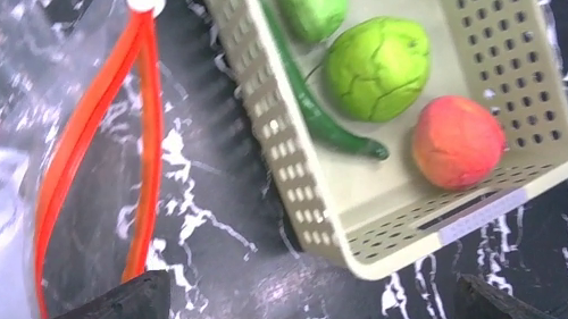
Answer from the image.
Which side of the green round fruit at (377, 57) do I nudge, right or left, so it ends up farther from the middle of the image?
left
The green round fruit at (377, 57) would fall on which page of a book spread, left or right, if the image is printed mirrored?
left
